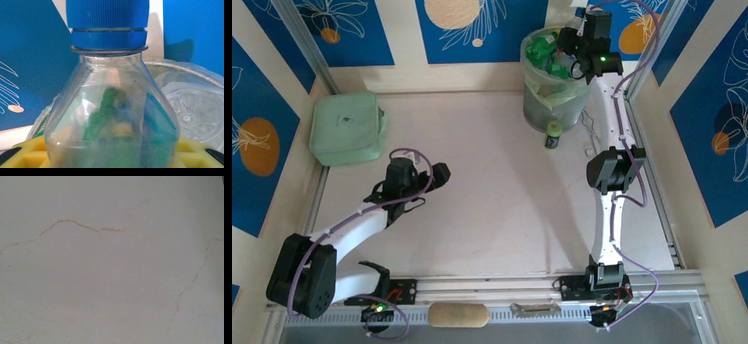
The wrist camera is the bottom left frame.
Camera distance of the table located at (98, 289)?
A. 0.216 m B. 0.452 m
A.
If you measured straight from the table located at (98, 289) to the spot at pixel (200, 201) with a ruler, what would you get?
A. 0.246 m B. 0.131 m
A.
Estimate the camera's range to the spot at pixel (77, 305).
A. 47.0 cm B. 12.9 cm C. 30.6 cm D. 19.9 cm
D.
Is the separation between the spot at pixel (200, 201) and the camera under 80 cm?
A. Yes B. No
A.
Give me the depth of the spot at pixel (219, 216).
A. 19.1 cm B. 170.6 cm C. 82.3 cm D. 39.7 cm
D.
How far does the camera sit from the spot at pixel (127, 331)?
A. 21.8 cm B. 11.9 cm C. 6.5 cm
A.
